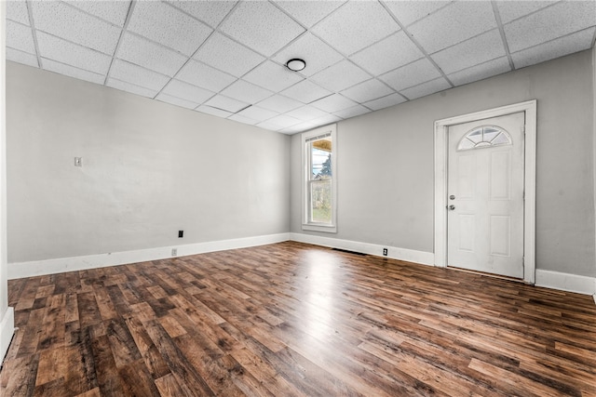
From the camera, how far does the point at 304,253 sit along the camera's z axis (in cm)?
476

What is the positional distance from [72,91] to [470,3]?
484 centimetres

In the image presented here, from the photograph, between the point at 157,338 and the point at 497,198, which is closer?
the point at 157,338

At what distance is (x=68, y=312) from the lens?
2.20 m

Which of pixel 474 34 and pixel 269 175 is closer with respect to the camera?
pixel 474 34

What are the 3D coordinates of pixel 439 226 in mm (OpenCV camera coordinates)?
(2158, 427, 3867)

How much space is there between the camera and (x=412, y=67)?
318 centimetres

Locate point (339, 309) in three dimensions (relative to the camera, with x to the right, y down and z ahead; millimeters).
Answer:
(381, 1019, 2326)

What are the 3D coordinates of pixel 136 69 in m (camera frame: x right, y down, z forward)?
(-2.09, -1.68, 3.28)

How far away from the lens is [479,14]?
2293 mm

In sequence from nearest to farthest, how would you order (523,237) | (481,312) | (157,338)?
(157,338)
(481,312)
(523,237)

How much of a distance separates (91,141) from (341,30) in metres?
3.73

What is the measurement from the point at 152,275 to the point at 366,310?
2749 mm

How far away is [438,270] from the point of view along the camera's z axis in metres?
3.68

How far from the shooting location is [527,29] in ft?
8.07

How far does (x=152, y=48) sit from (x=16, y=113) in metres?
2.06

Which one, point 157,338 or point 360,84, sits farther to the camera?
point 360,84

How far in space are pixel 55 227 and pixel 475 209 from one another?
5796mm

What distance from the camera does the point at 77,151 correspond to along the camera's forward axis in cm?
359

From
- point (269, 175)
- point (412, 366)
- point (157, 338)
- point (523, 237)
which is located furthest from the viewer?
point (269, 175)

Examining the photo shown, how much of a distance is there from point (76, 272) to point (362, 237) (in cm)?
447

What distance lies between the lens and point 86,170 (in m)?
3.64

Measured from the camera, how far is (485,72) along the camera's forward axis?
129 inches
